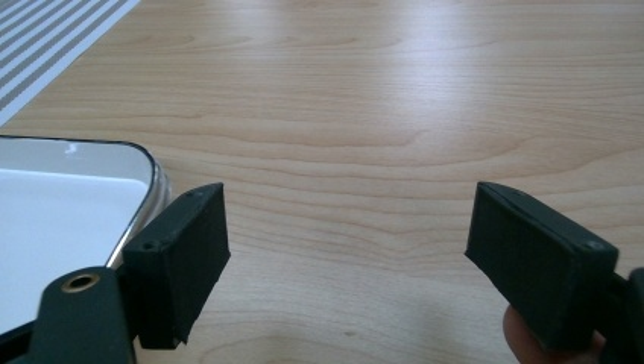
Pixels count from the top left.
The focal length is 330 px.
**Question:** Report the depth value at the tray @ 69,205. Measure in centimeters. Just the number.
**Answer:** 16.7

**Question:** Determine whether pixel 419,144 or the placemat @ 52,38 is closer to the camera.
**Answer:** pixel 419,144

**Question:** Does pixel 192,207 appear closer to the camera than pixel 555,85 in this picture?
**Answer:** Yes

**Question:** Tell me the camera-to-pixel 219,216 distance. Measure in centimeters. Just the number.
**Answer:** 8.7

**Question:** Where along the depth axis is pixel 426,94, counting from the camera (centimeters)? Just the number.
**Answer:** 20.1

